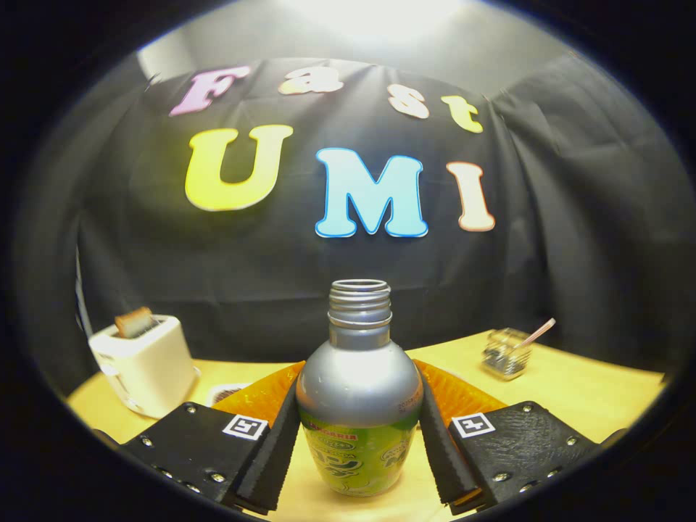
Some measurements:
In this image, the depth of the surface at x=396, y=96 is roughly 75 centimeters.
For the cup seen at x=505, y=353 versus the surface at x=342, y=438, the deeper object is the cup seen at x=505, y=353.
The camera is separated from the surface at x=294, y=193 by 62 centimeters.
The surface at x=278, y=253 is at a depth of 60 centimeters.
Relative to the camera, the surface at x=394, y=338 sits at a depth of 67 centimeters.
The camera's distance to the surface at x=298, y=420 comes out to 10 centimeters.
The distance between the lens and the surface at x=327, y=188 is 64 centimeters.
